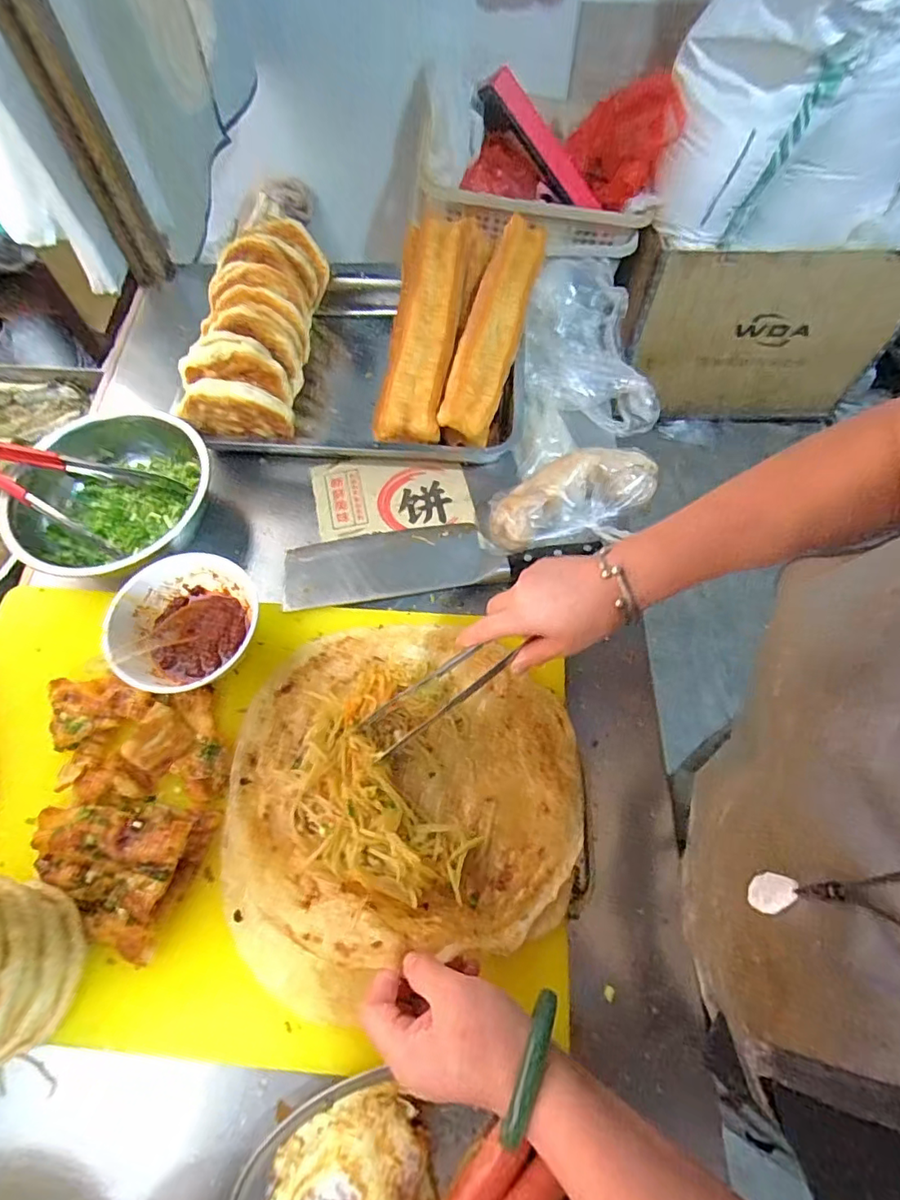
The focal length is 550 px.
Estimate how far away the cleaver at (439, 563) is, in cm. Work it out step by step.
Opposite edges: (284, 579), (594, 541)
Physical size ≈ 32.1 cm
Size in pixels = √((594 - 284)² + (579 - 541)²) = 312 px
Distance from the camera = focal length · physical size / size in pixels = 550 · 32.1 / 312 = 56.6 cm
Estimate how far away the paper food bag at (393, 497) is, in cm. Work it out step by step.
Opposite edges: (314, 504), (467, 485)
Physical size ≈ 17.3 cm
Size in pixels = √((467 - 314)² + (504 - 485)²) = 154 px
Distance from the camera = focal length · physical size / size in pixels = 550 · 17.3 / 154 = 61.8 cm
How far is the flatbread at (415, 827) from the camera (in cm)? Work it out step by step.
Opposite edges: (349, 630), (349, 1027)
Physical size ≈ 32.3 cm
Size in pixels = 1027 - 630 = 397 px
Distance from the camera = focal length · physical size / size in pixels = 550 · 32.3 / 397 = 44.7 cm
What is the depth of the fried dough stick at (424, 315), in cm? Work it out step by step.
Opposite edges: (453, 220), (413, 443)
Physical size ≈ 26.3 cm
Size in pixels = √((453 - 413)² + (443 - 220)²) = 227 px
Distance from the camera = focal length · physical size / size in pixels = 550 · 26.3 / 227 = 63.7 cm
